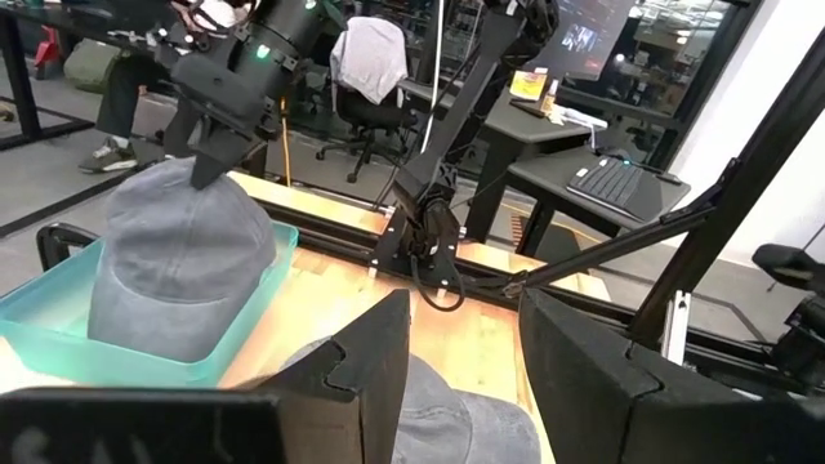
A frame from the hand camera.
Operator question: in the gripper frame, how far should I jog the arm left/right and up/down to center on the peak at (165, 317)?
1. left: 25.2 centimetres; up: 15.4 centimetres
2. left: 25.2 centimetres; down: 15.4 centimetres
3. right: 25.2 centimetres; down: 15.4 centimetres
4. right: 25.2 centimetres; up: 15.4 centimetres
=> 2
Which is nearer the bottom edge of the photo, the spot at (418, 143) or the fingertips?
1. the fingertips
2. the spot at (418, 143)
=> 1
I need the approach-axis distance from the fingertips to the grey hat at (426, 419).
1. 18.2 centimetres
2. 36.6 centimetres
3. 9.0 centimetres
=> 1
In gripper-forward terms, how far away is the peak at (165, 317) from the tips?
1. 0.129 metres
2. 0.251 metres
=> 2
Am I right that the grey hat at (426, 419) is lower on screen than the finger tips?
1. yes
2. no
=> 1
